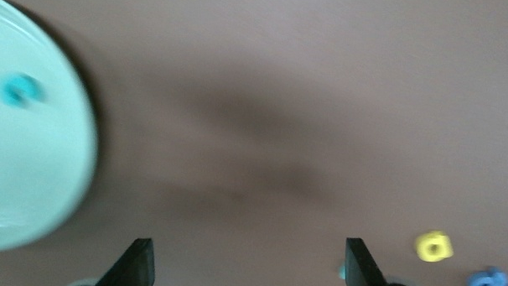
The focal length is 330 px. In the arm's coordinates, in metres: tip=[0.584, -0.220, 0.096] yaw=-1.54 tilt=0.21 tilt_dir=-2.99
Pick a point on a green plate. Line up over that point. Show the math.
Green plate: at (42, 169)
Spot straight below the gripper: (254, 162)
Error right in the image ≈ -0.165 m
Error up in the image ≈ 0.003 m
Image right, in the arm's axes = (cos(yaw), sin(yaw)) = (cos(-1.54), sin(-1.54)) = (0.031, -1.000)
Image up, in the arm's axes = (-sin(yaw), cos(yaw)) = (1.000, 0.031)
Move = error right · image right + error up · image up = -0.165 · (0.031, -1.000) + 0.003 · (1.000, 0.031) = (-0.002, 0.165) m
Goal = tip + move = (0.584, -0.220) + (-0.002, 0.165) = (0.582, -0.055) m
Distance to move = √((-0.002)² + 0.165²) = 0.165 m
Lined up already (within 0.02 m)? 0.165 ≥ 0.02, so no
